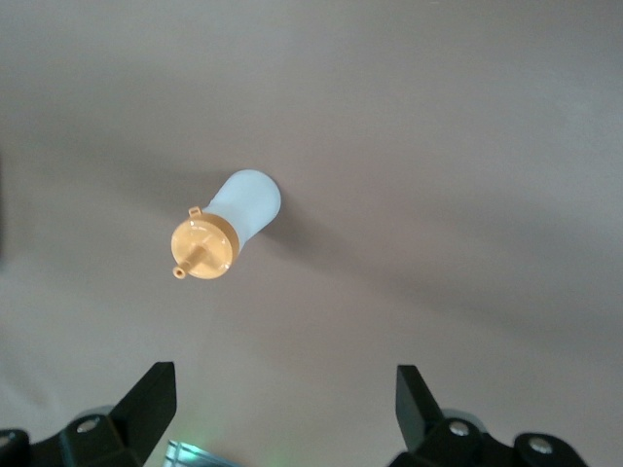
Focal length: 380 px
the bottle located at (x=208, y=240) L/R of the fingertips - Left.
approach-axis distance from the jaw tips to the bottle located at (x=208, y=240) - 15 centimetres.
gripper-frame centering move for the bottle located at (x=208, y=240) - Left 7 centimetres, up 4 centimetres.
